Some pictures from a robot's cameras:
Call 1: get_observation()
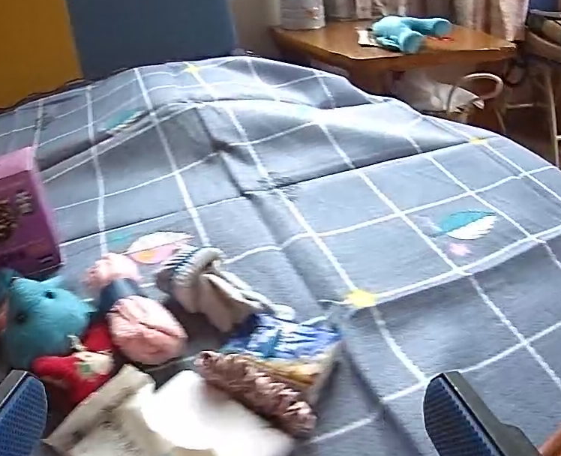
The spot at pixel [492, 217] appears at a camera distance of 0.47 metres.
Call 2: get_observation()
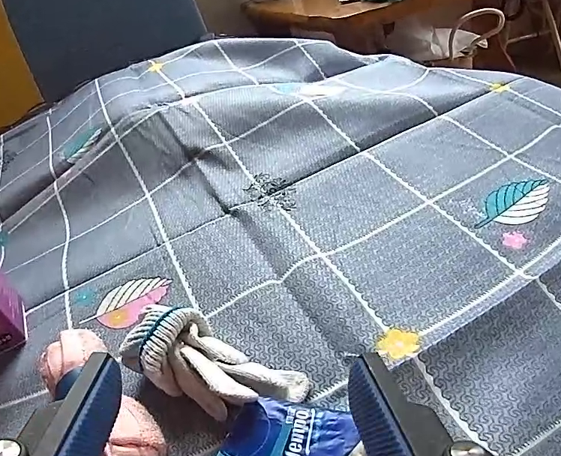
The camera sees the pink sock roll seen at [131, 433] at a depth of 0.22 metres.
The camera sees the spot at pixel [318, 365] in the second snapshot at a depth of 0.27 metres.
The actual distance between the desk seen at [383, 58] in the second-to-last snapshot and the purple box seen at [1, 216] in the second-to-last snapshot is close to 0.81 metres.
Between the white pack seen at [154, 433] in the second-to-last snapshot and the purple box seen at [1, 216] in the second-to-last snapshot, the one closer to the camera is the white pack.
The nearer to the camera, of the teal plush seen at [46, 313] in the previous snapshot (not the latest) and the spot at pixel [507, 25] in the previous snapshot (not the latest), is the teal plush seen at [46, 313] in the previous snapshot (not the latest).
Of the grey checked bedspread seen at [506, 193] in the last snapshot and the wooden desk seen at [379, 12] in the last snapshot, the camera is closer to the grey checked bedspread.
